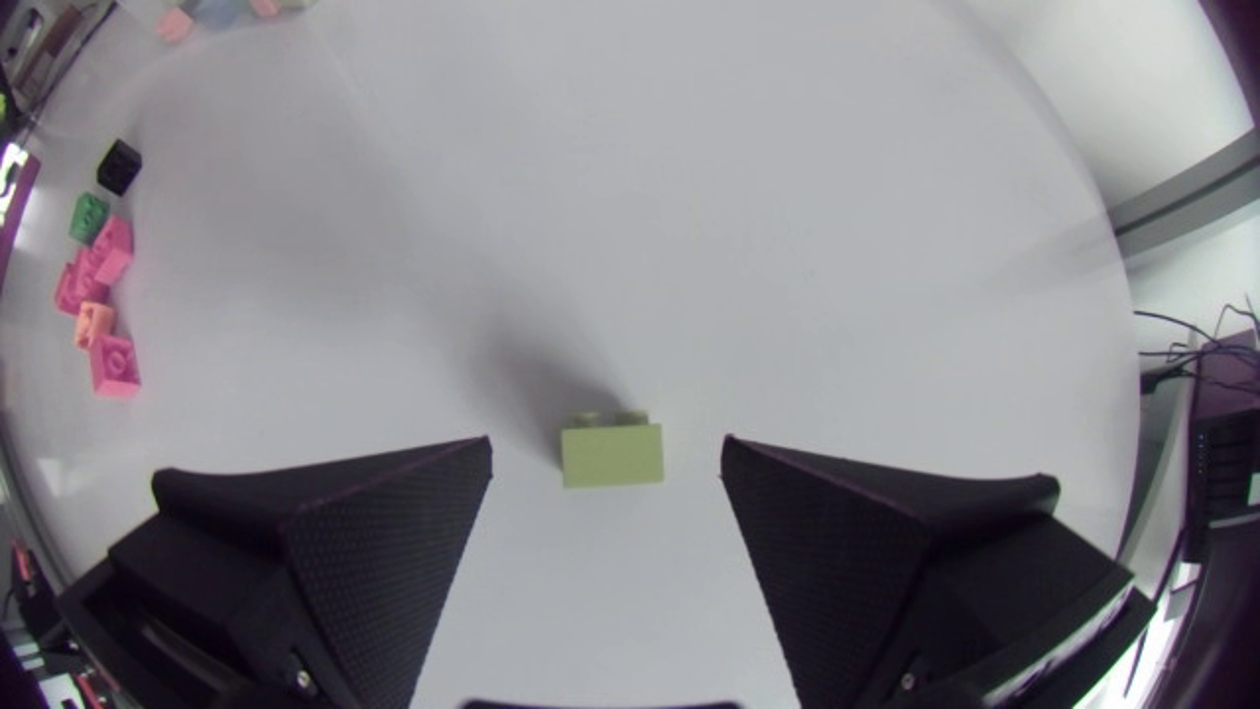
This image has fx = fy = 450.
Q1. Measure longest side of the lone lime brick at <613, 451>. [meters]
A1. about 0.031 m

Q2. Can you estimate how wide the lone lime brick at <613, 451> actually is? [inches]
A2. about 0.7 in

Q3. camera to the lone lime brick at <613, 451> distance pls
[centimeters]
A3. about 13.3 cm

